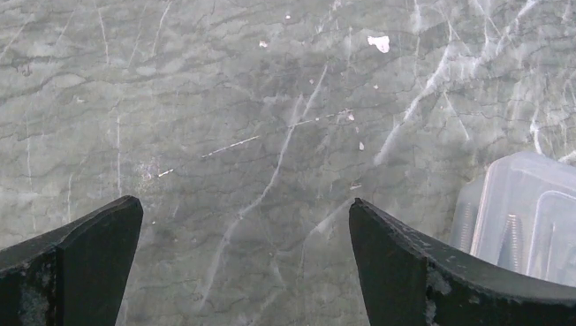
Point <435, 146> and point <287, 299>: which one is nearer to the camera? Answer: Point <287, 299> is nearer.
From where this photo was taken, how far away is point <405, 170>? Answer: I'd estimate 0.188 m.
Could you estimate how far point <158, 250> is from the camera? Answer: About 0.164 m from the camera.
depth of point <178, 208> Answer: Its depth is about 0.171 m.
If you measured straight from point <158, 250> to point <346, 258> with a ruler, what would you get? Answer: approx 0.083 m
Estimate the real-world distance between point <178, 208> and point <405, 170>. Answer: They're about 0.109 m apart.
